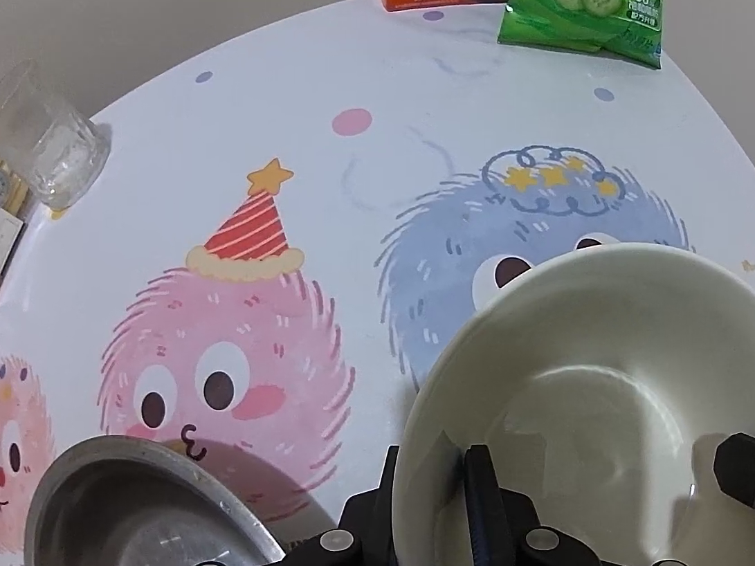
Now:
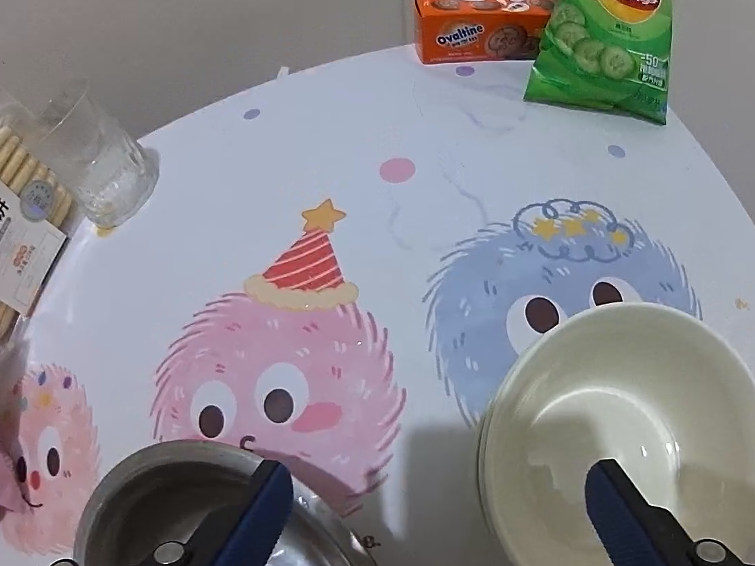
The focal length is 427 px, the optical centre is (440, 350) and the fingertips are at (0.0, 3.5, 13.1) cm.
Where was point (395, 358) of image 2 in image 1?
[343, 332]
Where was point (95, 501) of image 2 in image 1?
[37, 503]
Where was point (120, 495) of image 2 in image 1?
[58, 496]
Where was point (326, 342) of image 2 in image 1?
[268, 316]
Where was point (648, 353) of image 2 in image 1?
[642, 324]
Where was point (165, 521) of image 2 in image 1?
[109, 519]
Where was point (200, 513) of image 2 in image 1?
[143, 512]
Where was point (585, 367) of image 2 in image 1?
[560, 341]
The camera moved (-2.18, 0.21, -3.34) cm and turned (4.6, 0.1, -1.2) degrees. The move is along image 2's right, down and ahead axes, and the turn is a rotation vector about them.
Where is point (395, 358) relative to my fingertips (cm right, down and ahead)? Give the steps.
In image 1: (343, 332)
Lens distortion: small
With the camera's turn undone = (343, 332) rotated by (-4.6, -0.1, 1.2) degrees = (342, 364)
Disparity in x = 342 - 395 = -53 px
Pixels from centre = 342 - 440 = -98 px
Depth = (focal length · move right - pixels from centre · move ahead) / disparity = (427 · (-2.18) - (-98) · (-3.34)) / (-53) = (-930.86 - 327.32) / (-53) = -1258.18 / (-53) = 23.7 cm
Right of the camera = (x - centre x) · depth / focal length = (395 - 440) · 23.7 / 427 = -2.5 cm
Down from the camera = (y - centre y) · depth / focal length = (358 - 350) · 23.7 / 427 = 0.4 cm
From the fingertips = (right, down, depth) - fingertips = (-2.5, 0.4, 23.7) - (0.0, 3.5, 13.1) = (-2.5, -3.1, 10.6) cm
Is that point where the fingertips would close? no
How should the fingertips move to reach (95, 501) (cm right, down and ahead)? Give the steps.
In image 1: (37, 503)
Lens distortion: too large to triangulate
Depth by eye ≈ 15.3 cm
Right of the camera ≈ -17.4 cm
Down from the camera ≈ 7.7 cm
From the fingertips = (right, down, depth) - fingertips = (-17.4, 7.7, 15.3) - (0.0, 3.5, 13.1) = (-17.4, 4.2, 2.2) cm
Is that point where the fingertips would close? no
